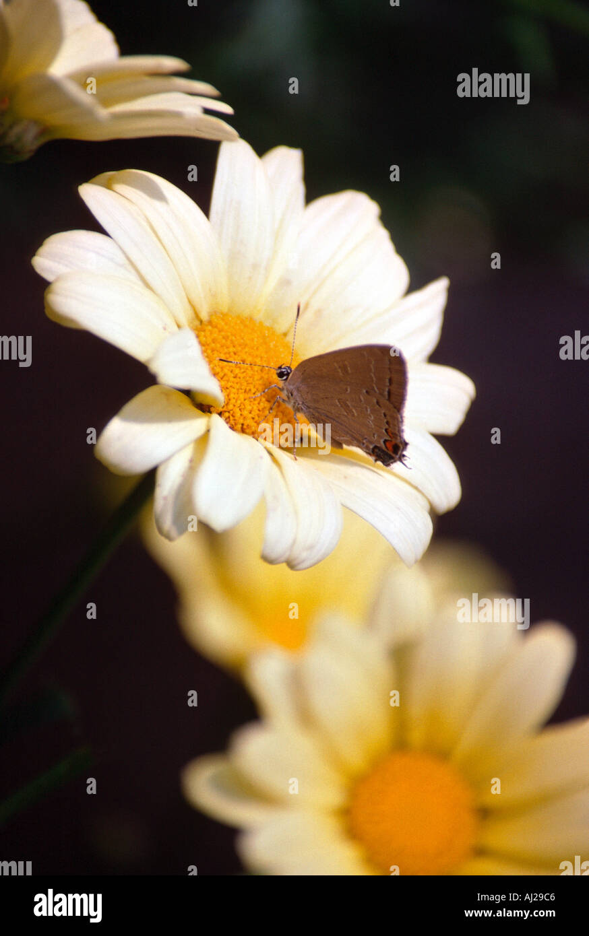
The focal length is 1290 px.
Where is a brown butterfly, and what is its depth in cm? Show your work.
Pixel: (350, 396)
Edges: (219, 359), (401, 422)
Span in the image = √((401 - 219)² + (422 - 359)²) = 193 px
True span ≈ 2.2 cm
Depth = focal length · true span / span in the image = 1290 · 2.2 / 193 = 14.7 cm
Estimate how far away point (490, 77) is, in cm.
20.5
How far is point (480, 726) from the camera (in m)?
0.167
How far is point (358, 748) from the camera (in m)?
0.169
